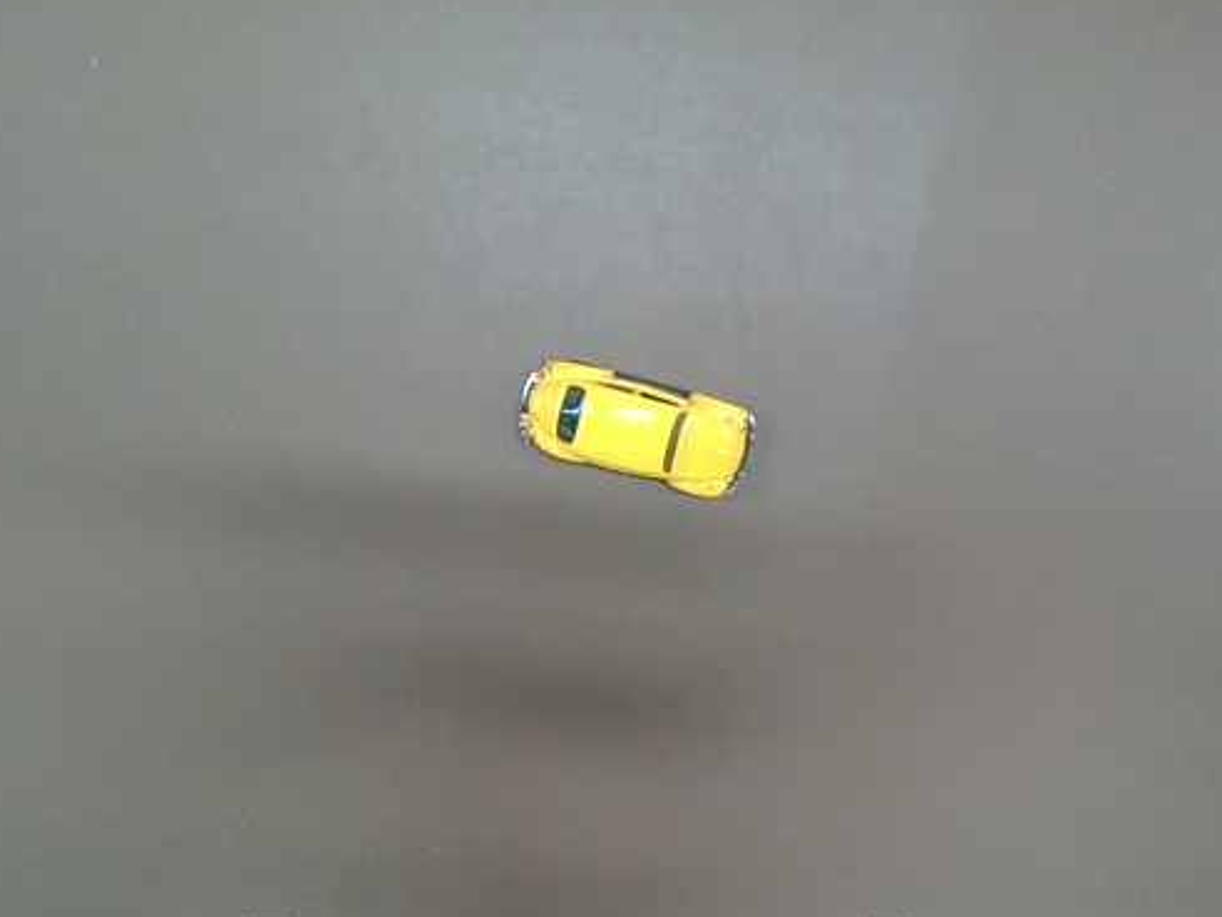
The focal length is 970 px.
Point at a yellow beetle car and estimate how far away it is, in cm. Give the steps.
Position in the image: (602, 418)
Endpoints: (523, 397), (746, 457)
Size in pixels = sqrt((746 - 523)^2 + (457 - 397)^2) = 231 px
Physical size ≈ 11.0 cm
Depth = focal length * physical size / size in pixels = 970 * 11.0 / 231 = 46.2 cm
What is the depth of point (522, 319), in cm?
46.1
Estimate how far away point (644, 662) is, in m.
0.512
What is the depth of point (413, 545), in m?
0.488
